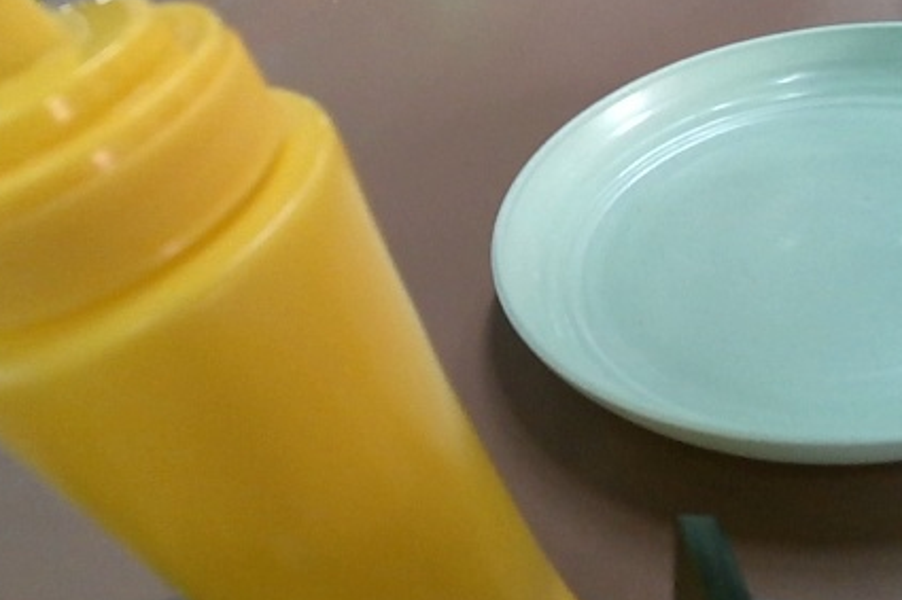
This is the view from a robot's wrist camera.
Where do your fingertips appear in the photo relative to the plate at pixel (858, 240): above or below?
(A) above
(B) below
(B)
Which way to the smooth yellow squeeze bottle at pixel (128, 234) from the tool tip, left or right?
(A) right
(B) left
(B)
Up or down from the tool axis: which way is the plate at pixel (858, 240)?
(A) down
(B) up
(B)
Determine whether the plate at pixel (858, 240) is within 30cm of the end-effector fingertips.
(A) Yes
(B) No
(A)
